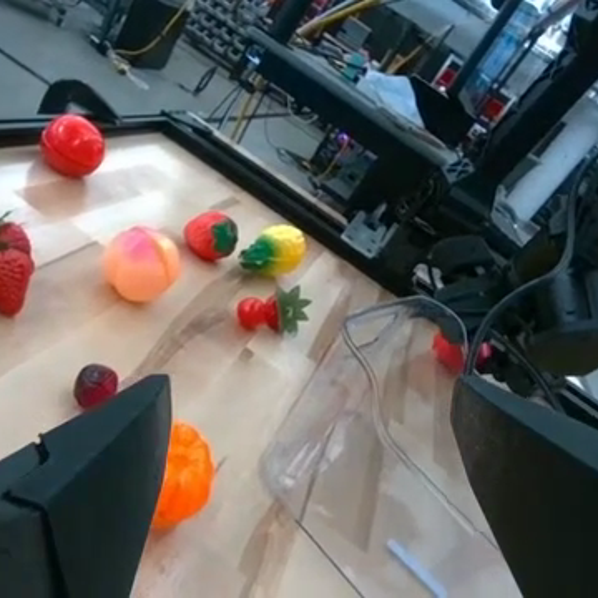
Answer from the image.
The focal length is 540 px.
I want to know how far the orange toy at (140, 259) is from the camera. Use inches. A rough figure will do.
The depth is 14 inches.
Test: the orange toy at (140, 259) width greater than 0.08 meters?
no
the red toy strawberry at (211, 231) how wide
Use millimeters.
Just about 45 millimeters.
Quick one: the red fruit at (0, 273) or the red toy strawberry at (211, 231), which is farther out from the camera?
The farther one is the red toy strawberry.
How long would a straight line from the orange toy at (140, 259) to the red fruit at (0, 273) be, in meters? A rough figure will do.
It's about 0.09 meters.
